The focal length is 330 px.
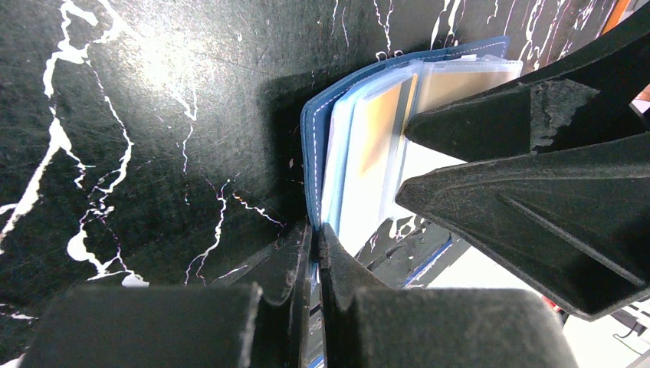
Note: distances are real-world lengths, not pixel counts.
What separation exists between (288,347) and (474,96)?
141 mm

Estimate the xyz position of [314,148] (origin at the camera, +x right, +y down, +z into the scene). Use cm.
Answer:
(-0.1, -1.3, 11.3)

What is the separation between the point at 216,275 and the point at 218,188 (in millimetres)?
41

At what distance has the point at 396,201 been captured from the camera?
132 millimetres

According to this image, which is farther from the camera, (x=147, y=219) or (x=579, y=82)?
(x=579, y=82)

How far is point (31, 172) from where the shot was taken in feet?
0.245

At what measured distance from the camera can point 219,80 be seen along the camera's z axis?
0.315 feet

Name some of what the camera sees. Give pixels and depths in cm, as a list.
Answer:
- golden card [381,126]: 14.6 cm

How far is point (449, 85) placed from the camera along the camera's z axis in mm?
167

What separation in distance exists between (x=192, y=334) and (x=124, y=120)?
0.071 meters

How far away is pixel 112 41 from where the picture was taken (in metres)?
0.074

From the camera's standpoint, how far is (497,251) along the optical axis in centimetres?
12.7

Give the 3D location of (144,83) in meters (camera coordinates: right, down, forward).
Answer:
(-0.044, -0.026, 0.082)

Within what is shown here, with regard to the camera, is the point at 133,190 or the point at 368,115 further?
the point at 368,115

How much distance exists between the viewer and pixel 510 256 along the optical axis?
12.6 centimetres

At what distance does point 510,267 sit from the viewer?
12.5cm

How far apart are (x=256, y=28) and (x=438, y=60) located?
105 millimetres
